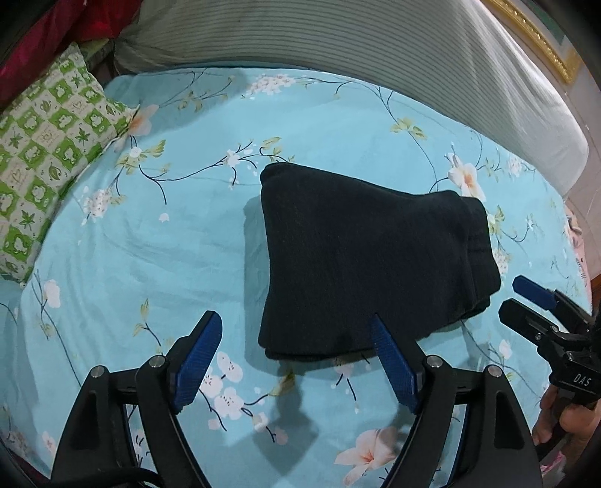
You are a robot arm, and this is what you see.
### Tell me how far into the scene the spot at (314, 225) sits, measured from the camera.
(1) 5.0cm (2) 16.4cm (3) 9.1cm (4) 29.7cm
2

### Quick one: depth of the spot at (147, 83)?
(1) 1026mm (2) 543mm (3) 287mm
3

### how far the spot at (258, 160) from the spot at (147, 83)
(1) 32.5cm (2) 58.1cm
1

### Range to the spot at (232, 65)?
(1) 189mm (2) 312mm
2

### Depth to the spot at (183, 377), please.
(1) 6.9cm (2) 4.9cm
1

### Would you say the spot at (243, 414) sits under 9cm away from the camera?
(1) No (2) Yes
1

